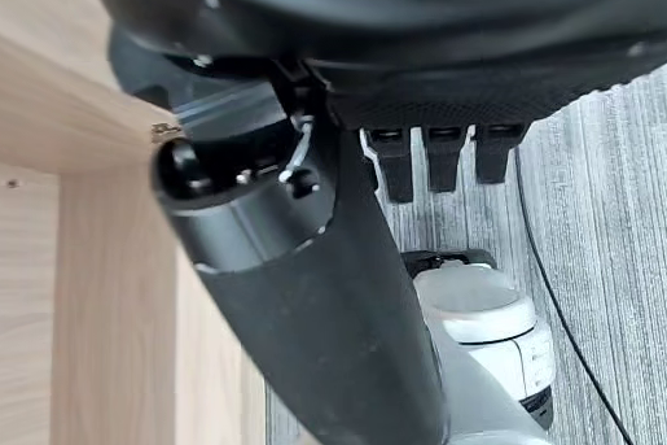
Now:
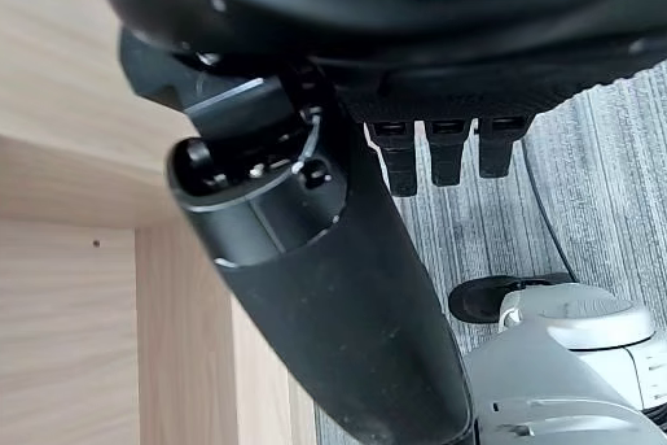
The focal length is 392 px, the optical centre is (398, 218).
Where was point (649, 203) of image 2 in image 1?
[626, 190]
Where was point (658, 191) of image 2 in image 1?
[635, 179]
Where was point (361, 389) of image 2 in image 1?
on the gripper
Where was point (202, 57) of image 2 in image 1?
on the gripper
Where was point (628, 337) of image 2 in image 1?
moved
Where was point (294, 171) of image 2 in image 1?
moved
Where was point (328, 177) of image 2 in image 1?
moved
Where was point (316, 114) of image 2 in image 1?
on the gripper
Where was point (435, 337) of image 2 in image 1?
on the gripper
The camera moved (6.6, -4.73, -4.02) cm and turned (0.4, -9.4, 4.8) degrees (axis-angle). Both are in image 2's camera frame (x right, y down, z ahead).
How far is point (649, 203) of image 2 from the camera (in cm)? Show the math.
Same point in image 1: (626, 190)
Lens distortion: small
With the camera's turn undone = (626, 190) rotated by (-0.4, 9.4, -4.8) degrees = (718, 165)
Disparity in x = 718 - 649 = 69 px
Pixels from centre = 718 - 398 = 320 px
Depth = (focal length * move right - pixels from centre * move ahead) / disparity = (392 * 6.6 - 320 * (-4.02)) / 69 = (2587.2 - (-1286.4)) / 69 = 3873.6 / 69 = 56.1 cm
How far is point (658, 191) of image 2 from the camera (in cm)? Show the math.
Same point in image 1: (635, 179)
Lens distortion: small
With the camera's turn undone = (635, 179) rotated by (-0.4, 9.4, -4.8) degrees = (728, 152)
Disparity in x = 728 - 658 = 70 px
Pixels from centre = 728 - 398 = 330 px
Depth = (focal length * move right - pixels from centre * move ahead) / disparity = (392 * 6.6 - 330 * (-4.02)) / 70 = (2587.2 - (-1326.6)) / 70 = 3913.8 / 70 = 55.9 cm
